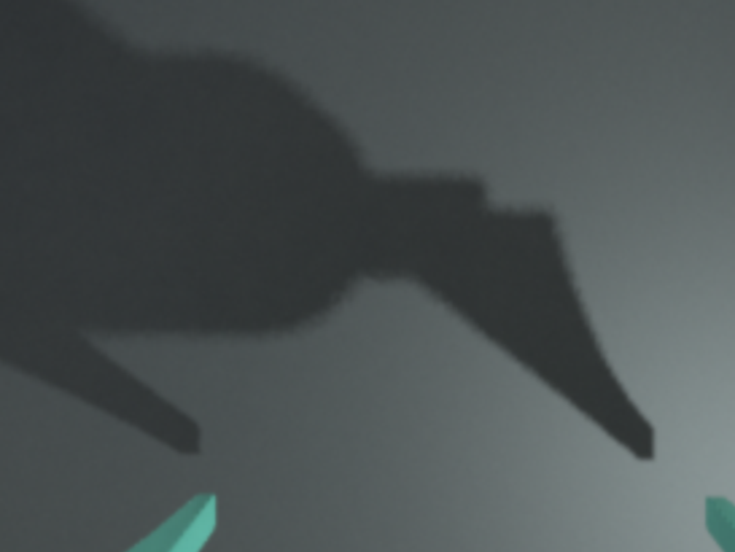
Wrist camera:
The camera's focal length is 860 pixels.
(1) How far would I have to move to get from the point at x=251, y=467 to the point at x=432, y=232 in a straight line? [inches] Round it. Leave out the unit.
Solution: 2
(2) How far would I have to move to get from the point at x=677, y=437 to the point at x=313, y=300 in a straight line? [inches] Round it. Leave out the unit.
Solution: 3
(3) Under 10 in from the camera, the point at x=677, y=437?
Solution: yes
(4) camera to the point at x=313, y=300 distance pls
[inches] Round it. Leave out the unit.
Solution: 7
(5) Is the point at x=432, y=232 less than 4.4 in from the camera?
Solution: no
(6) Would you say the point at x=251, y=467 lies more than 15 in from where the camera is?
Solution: no
